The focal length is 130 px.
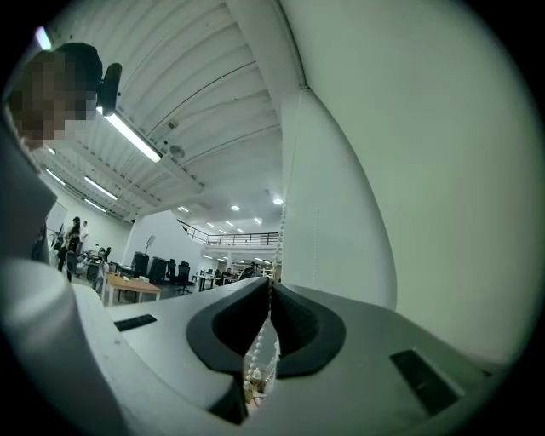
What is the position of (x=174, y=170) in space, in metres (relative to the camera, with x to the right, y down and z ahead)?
(-1.482, -0.736, 1.682)

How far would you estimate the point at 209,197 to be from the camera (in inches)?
83.95

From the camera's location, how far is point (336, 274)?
0.698ft

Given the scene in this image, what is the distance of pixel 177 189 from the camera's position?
89.19 inches

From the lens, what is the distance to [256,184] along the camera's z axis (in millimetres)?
1821

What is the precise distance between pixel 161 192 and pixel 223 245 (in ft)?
8.560

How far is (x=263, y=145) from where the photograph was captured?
1.402 metres

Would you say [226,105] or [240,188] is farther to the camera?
[240,188]

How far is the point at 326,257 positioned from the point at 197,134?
1747mm

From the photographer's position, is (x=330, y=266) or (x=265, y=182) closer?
(x=330, y=266)

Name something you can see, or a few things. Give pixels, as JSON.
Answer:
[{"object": "chain", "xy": [280, 222]}]

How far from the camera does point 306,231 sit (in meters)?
0.272

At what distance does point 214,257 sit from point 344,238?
4.763m

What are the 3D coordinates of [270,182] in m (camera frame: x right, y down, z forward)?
(0.012, -0.489, 1.757)

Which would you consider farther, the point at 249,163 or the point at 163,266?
the point at 163,266

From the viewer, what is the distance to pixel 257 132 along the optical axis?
4.086 ft

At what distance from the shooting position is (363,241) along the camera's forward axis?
8.49 inches

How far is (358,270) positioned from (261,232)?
13.316 feet
